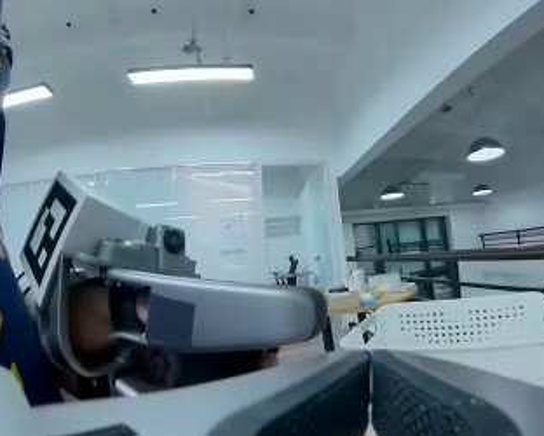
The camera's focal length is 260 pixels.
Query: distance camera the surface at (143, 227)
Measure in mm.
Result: Approximately 194 mm.
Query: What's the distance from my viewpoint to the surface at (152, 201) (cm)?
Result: The camera is 344.1 cm from the surface at (152, 201).
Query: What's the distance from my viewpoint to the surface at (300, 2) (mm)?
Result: 2375 mm from the camera.
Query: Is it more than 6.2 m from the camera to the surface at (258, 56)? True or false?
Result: False
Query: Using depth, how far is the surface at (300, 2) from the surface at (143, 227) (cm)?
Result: I get 315.3 cm.
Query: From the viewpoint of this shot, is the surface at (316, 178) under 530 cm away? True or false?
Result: True
